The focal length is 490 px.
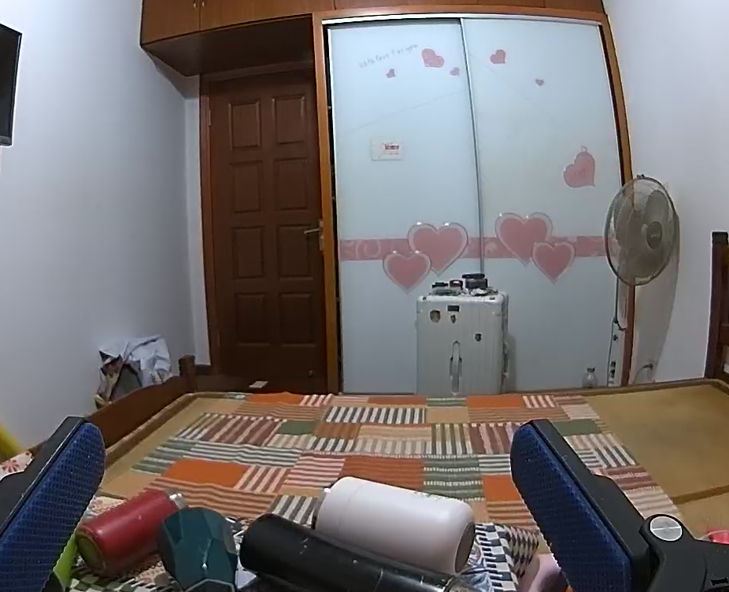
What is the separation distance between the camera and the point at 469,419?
4.359 feet

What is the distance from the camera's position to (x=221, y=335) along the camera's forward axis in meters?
3.076

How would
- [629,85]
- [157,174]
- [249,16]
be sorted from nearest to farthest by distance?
[629,85] < [249,16] < [157,174]

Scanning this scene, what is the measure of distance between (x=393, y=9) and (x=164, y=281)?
6.463 feet

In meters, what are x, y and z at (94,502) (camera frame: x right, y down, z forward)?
(-0.342, 0.273, 0.520)

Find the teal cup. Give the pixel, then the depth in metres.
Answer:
(199, 560), 0.340 metres

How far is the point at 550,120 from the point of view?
2183 millimetres

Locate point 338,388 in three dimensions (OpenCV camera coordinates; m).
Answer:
(-0.124, 0.461, 2.404)

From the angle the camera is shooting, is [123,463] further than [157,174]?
No

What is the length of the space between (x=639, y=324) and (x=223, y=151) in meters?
2.621

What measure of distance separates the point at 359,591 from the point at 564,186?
7.423ft

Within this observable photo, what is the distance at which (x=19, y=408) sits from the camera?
1418mm

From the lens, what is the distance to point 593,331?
2.267 metres

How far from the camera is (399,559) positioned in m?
0.347

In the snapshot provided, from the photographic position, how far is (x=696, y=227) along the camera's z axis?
160.3cm

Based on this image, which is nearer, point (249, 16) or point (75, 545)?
point (75, 545)

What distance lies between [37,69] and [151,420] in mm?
1448

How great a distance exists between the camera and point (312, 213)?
292.5cm
